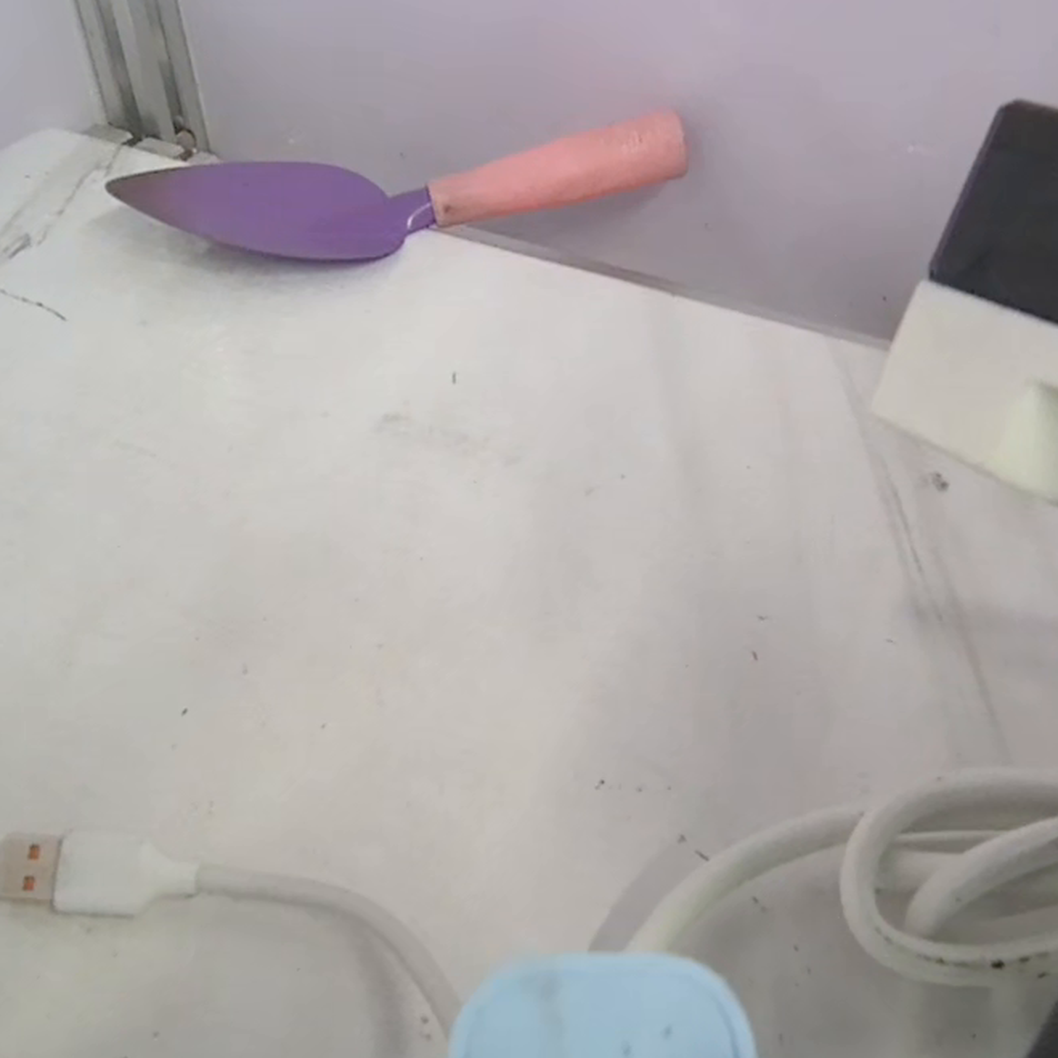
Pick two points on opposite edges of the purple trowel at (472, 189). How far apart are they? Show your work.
Physical span ≈ 20.2 cm
Endpoints: (167, 224), (685, 166)
Span in the image = sqrt((685 - 167)^2 + (224 - 166)^2) = 521 px
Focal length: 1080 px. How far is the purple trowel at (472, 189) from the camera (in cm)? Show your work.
Distance = focal length * physical span / span in the image = 1080 * 20.2 / 521 = 41.9 cm
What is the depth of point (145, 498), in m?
0.315
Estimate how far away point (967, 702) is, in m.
0.273
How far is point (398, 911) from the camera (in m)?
0.226
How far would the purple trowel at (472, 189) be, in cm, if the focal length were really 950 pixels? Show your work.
Distance = focal length * physical span / span in the image = 950 * 20.2 / 521 = 36.8 cm
